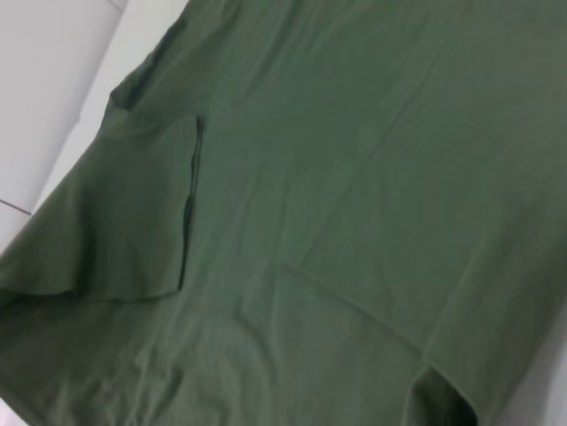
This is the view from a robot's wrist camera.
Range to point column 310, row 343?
I'd estimate 29 cm.
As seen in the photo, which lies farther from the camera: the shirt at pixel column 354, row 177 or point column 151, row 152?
Point column 151, row 152 sits farther back.
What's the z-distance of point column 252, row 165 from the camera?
Its depth is about 41 cm.
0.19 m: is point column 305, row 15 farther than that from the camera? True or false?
True
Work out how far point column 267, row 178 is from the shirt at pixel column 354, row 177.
Approximately 9 cm.
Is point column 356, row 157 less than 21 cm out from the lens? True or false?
False
